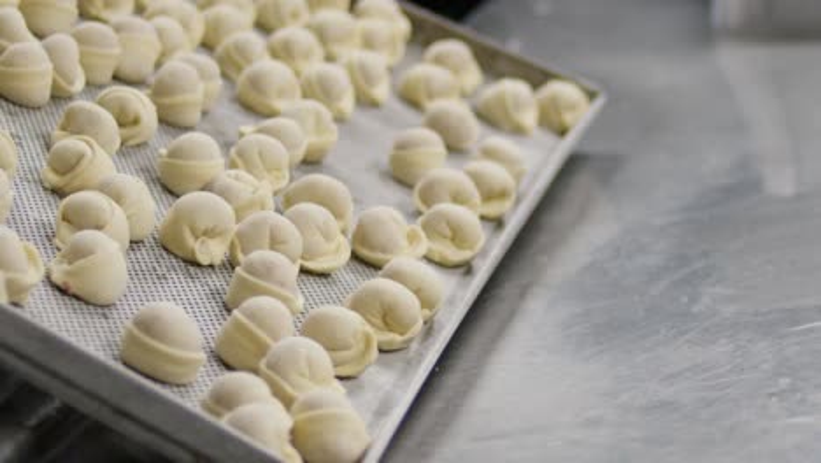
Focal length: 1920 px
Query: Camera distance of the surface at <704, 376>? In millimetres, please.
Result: 836
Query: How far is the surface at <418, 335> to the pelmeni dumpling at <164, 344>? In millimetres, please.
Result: 134
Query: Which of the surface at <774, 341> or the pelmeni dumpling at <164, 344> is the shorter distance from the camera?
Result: pelmeni dumpling at <164, 344>
